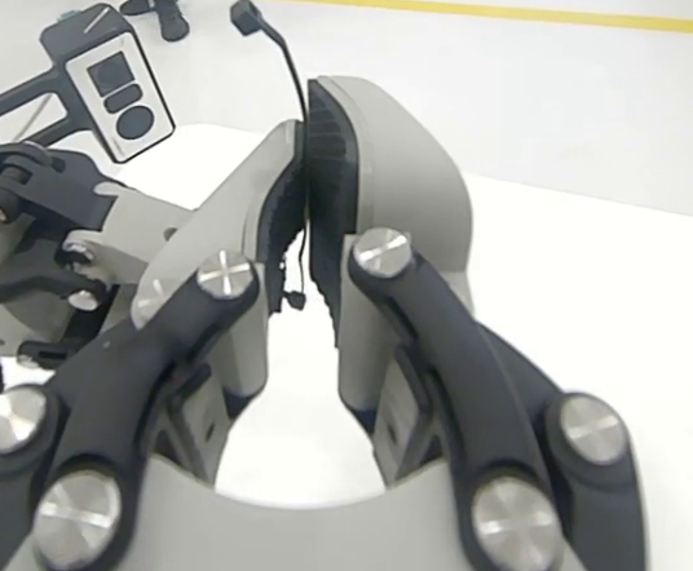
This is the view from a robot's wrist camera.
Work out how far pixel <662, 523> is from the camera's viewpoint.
Approximately 36 centimetres
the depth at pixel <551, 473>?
Approximately 8 centimetres
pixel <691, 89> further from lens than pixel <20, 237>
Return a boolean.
True
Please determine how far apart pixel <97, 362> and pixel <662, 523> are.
Approximately 36 centimetres
